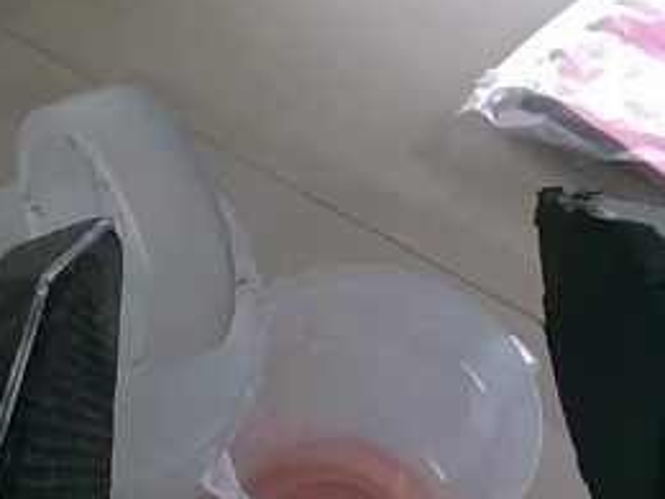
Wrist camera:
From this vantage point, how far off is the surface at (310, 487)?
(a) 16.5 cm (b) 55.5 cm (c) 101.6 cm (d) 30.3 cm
d
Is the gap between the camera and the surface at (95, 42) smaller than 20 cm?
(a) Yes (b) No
b
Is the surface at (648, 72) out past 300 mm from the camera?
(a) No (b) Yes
b
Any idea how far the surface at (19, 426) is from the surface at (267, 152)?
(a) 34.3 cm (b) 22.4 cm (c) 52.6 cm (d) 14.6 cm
a
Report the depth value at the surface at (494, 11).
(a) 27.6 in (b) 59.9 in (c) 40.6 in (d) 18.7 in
d
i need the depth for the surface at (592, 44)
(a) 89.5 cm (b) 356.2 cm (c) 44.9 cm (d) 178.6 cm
c
